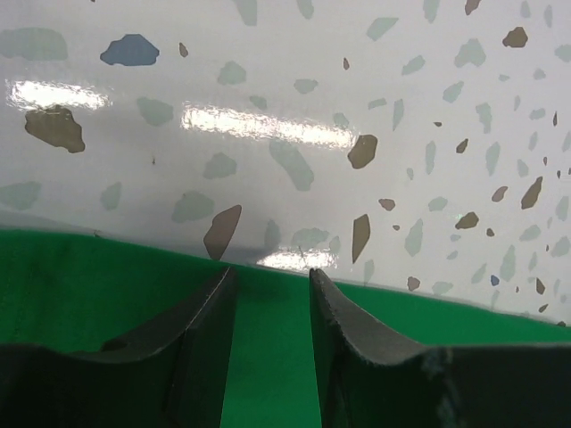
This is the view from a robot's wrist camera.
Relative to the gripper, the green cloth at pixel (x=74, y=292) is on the left.
